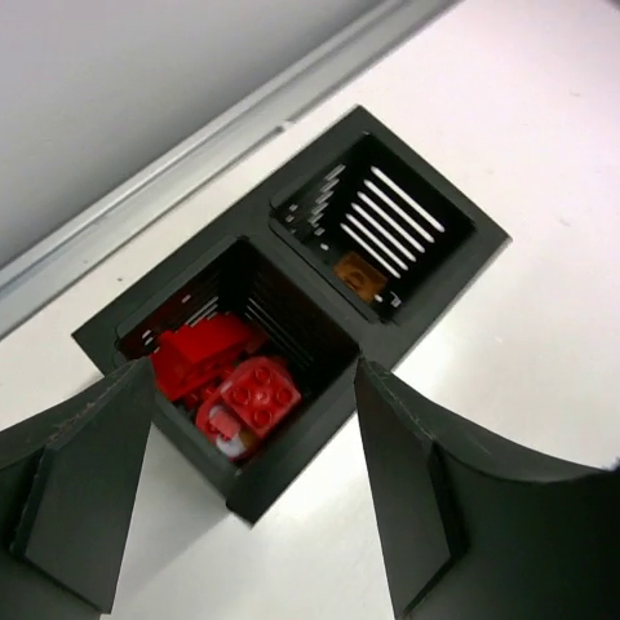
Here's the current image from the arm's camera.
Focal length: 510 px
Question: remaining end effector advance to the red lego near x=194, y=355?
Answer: 6.1 centimetres.

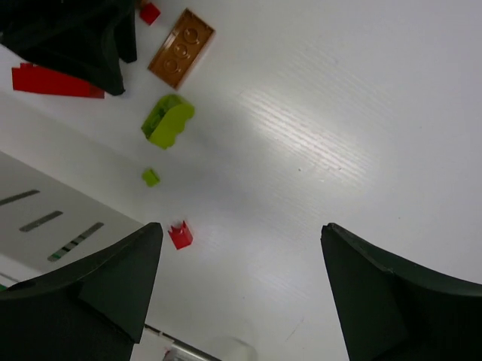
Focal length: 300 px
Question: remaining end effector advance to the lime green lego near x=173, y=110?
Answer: 13.4 centimetres.

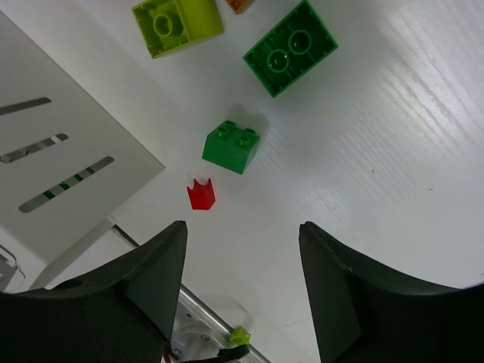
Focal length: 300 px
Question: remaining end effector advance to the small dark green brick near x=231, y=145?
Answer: 7.1 centimetres.

